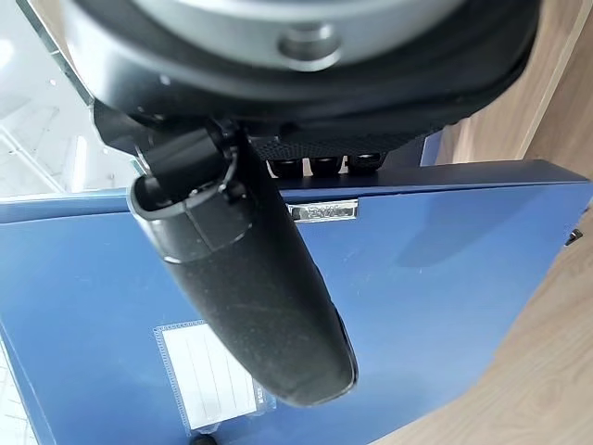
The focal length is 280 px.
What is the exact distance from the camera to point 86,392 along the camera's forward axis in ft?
0.450

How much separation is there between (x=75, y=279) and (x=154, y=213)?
0.256 ft

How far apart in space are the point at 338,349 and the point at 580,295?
2.270ft

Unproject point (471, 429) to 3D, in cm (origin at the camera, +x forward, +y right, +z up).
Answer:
(46.1, 29.0, -32.5)

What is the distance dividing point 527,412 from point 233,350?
62.0cm

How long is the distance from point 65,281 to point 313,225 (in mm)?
96

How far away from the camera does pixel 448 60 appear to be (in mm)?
48

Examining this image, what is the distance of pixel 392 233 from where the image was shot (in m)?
0.126

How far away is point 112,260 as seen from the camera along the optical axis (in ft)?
0.346

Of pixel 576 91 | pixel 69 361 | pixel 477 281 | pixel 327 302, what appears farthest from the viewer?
pixel 576 91

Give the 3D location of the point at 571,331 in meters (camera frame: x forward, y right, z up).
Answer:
(0.501, 0.497, -0.181)

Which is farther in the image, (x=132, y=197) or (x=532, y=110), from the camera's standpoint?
(x=532, y=110)

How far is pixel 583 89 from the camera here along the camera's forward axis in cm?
29.0

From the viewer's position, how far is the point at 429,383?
208 mm

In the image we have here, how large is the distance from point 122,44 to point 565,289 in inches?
29.15

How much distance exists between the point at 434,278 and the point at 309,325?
10.0cm

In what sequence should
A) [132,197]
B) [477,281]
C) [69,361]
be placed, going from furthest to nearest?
[477,281] → [69,361] → [132,197]

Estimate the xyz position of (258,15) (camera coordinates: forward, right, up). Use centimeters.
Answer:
(4.2, -0.5, 3.2)

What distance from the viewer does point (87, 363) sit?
128 millimetres

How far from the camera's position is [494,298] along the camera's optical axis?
0.166 metres

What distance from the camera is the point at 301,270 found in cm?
6.9

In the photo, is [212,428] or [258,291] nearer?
[258,291]

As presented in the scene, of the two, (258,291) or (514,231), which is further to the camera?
(514,231)
